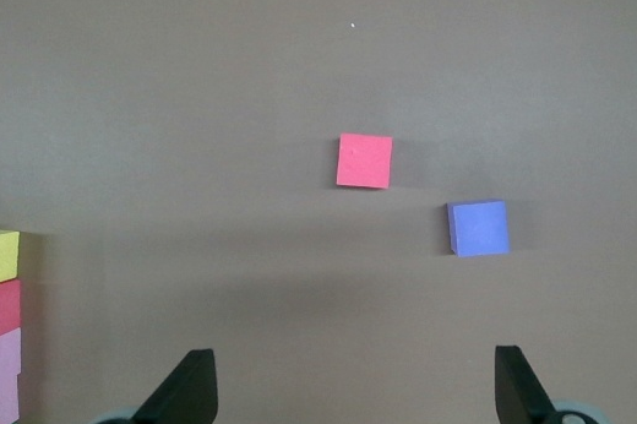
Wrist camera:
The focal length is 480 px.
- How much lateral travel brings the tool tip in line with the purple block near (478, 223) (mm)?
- Right 118 mm
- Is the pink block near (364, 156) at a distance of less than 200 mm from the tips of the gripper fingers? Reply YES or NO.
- NO
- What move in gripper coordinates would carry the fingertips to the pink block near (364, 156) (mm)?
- Left 12 mm, up 46 mm, forward 386 mm
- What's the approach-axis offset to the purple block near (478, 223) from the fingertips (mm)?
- Approx. 377 mm
